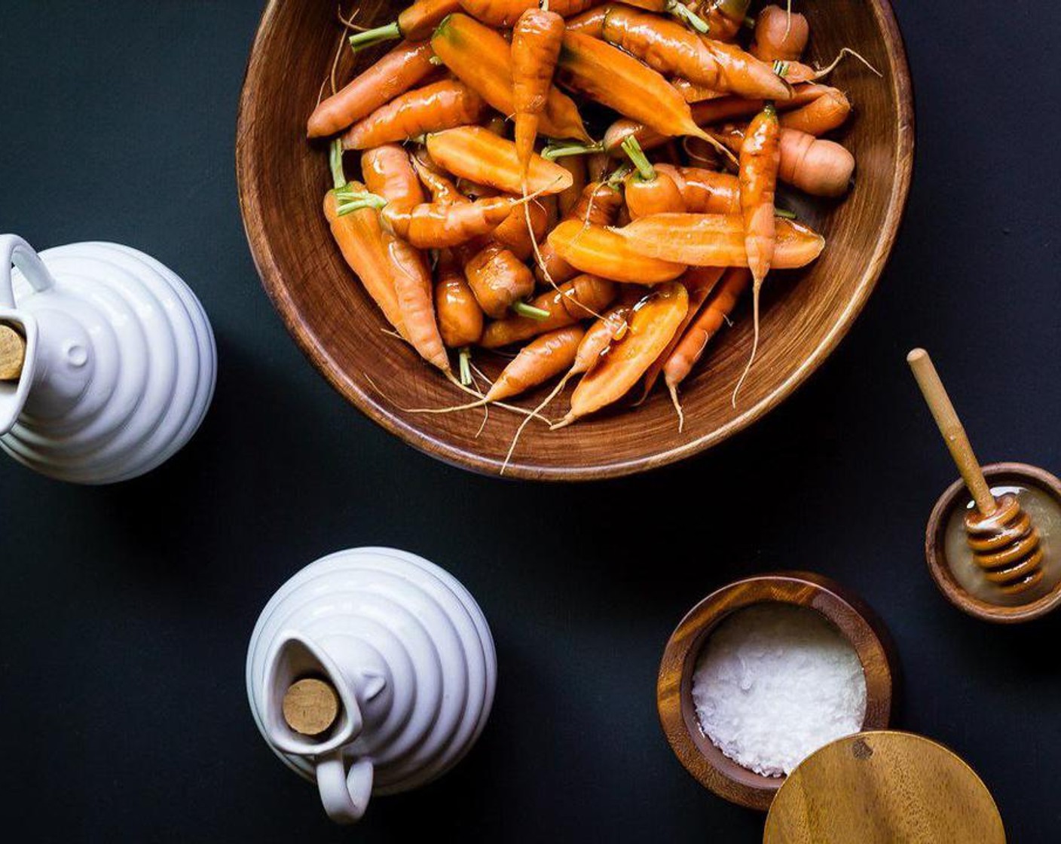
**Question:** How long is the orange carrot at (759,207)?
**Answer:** Around 111 mm long.

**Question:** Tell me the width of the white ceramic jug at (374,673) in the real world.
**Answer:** 95 mm wide.

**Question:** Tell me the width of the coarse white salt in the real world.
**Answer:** 67 mm wide.

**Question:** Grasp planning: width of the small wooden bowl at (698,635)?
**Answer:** 93 mm

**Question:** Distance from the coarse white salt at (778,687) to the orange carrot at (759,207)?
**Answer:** Straight line: 198 mm.

